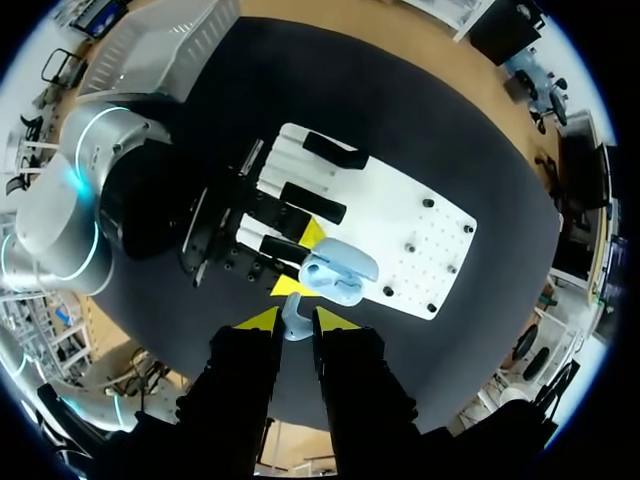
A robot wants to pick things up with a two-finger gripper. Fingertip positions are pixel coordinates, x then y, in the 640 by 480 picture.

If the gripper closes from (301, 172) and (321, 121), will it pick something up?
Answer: Yes

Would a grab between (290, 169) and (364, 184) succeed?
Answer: No

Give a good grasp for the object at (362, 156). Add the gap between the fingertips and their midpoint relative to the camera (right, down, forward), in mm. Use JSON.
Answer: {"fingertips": [[325, 171], [340, 138]], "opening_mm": 43, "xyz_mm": [30, -87, 222]}

